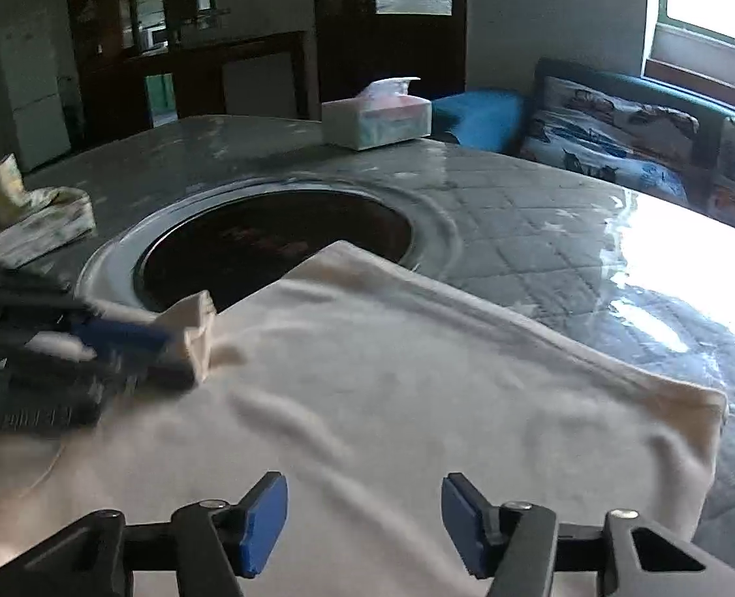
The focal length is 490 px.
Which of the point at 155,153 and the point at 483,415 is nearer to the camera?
the point at 483,415

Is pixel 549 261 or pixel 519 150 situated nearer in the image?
pixel 549 261

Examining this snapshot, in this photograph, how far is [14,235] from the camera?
17.81 inches

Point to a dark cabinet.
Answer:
[200,77]

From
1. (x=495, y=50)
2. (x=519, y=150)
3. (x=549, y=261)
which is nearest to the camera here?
(x=549, y=261)

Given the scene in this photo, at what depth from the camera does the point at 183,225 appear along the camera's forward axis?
0.440m

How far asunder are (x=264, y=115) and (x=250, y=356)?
9.317 feet

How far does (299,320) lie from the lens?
0.290 meters

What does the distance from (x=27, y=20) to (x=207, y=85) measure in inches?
86.88

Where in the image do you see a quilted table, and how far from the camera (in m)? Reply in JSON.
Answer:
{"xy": [559, 227], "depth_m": 0.415}

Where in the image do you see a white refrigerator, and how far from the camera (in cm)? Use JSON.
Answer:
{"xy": [34, 89], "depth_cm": 321.1}

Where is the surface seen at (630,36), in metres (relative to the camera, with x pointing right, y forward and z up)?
(1.031, 1.519, 1.090)

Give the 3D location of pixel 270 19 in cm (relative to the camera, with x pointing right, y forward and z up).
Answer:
(-54.9, 244.8, 164.5)

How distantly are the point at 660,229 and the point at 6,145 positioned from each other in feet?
16.091

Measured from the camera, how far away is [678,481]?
6.89 inches

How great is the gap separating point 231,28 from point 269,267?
9.109ft

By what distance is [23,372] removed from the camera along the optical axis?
0.153m

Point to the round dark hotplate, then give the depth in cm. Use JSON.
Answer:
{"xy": [271, 234], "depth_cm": 40.9}

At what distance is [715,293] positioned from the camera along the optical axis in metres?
0.329

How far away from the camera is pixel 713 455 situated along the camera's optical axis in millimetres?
182

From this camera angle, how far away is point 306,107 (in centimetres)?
262.7
